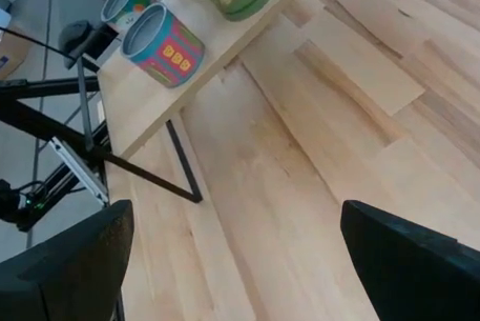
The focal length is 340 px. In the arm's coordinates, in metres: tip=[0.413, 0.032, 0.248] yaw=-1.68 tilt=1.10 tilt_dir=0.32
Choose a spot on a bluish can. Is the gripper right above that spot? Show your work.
Bluish can: at (163, 46)
Going straight down, the gripper lands at: (420, 313)
Error right in the picture ≈ -0.114 m
Error up in the picture ≈ 0.217 m
Picture right, in the arm's axes = (cos(yaw), sin(yaw)) = (cos(-1.68), sin(-1.68)) = (-0.109, -0.994)
Picture up, in the arm's axes = (-sin(yaw), cos(yaw)) = (0.994, -0.109)
Move = error right * picture right + error up * picture up = -0.114 * (-0.109, -0.994) + 0.217 * (0.994, -0.109) = (0.228, 0.090) m
New position = tip + move = (0.413, 0.032) + (0.228, 0.090) = (0.641, 0.122) m
Length of the move = sqrt(0.228^2 + 0.090^2) = 0.245 m
Lined up (within 0.02 m)? 0.245 >= 0.02, so no
